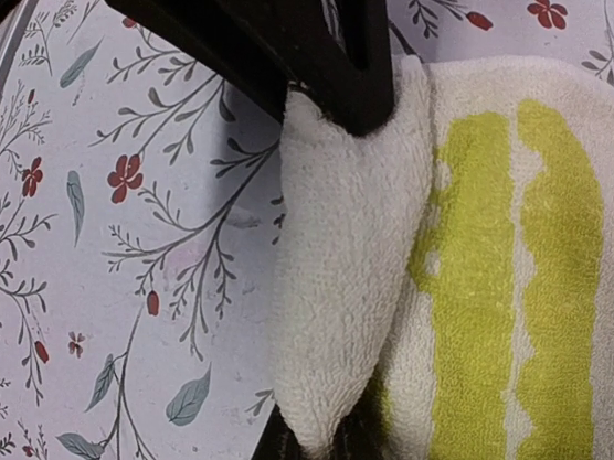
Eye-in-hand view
The point at x=516, y=106 sits 9.2 centimeters from the camera.
A straight line from the point at x=287, y=254 to the point at x=258, y=66 would be 4.7 centimeters long.
The camera's distance to the point at x=287, y=254 comes out to 8.9 centimeters.
The camera sees the point at x=17, y=424 at a depth of 13.2 centimeters.
The camera's distance to the point at x=486, y=182 comes out to 9.2 centimeters.
